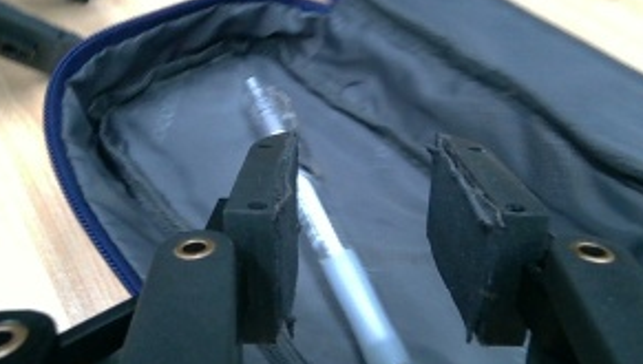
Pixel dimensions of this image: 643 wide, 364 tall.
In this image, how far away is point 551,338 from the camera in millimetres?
70

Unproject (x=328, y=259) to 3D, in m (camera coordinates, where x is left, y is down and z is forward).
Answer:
(-0.002, 0.026, 0.163)

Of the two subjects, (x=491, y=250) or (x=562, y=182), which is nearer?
(x=491, y=250)

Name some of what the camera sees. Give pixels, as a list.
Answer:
- clear pen (334, 259)

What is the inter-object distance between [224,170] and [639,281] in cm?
14.8

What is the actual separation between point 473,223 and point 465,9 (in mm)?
174

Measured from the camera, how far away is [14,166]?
19.6 cm

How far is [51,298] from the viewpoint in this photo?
6.49 inches

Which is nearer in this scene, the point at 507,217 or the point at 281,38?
the point at 507,217

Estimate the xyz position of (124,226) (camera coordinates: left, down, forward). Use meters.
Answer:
(0.063, 0.014, 0.154)

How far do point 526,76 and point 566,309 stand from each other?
0.142m

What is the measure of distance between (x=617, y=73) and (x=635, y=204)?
0.258ft

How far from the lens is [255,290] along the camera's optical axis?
7.7cm

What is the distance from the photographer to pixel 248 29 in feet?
0.717

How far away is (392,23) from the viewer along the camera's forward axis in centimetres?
19.8

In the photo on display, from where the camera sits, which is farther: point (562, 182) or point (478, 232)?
point (562, 182)

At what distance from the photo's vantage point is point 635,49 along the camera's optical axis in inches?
9.59

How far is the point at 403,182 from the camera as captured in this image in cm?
18.5
